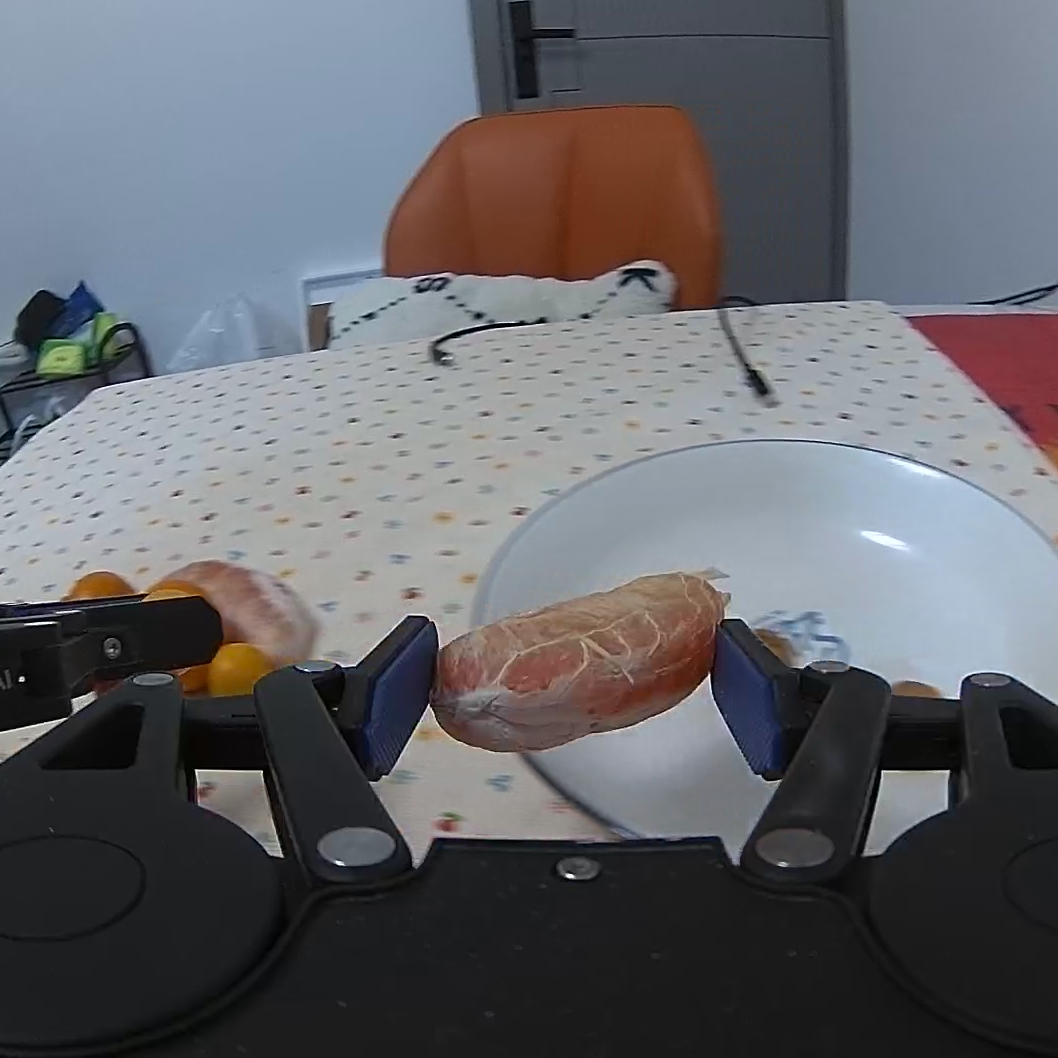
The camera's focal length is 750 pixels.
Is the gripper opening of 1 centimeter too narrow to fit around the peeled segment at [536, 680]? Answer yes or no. Yes.
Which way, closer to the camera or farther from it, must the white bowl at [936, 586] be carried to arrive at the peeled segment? Closer.
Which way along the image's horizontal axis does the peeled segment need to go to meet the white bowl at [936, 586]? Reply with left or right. Right.
